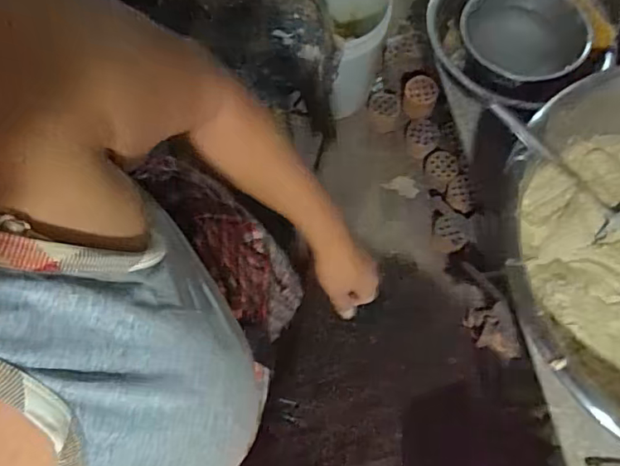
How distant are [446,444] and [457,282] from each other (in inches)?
17.06

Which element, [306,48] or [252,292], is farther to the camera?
[306,48]

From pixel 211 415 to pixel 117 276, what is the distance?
3.72 inches

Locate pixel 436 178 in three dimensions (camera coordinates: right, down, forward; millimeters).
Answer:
(383, -164, 1580)

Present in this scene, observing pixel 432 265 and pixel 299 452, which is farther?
pixel 432 265

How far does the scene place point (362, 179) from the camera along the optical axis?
1.68 m

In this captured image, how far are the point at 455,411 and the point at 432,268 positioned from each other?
39.5 centimetres

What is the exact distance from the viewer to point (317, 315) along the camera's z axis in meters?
1.50

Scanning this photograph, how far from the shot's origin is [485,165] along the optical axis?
149.7 centimetres

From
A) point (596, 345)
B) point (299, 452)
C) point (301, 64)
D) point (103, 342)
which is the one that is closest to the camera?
point (103, 342)

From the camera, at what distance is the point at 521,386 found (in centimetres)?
135.6

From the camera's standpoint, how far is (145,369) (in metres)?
0.25

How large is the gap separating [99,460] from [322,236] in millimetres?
314

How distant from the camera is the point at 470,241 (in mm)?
1488

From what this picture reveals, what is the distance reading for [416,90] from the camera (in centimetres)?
157.3

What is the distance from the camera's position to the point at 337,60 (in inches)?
49.47

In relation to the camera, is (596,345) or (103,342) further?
(596,345)

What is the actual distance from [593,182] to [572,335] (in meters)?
0.25

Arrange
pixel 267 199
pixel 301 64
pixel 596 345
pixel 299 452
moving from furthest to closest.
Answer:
pixel 299 452 → pixel 301 64 → pixel 596 345 → pixel 267 199

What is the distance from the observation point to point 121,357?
0.24 metres

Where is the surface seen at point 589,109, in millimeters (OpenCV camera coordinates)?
(443, -195, 819)

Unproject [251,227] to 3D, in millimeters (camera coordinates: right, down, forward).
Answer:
(-63, -6, 570)

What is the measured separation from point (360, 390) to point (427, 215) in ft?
1.80
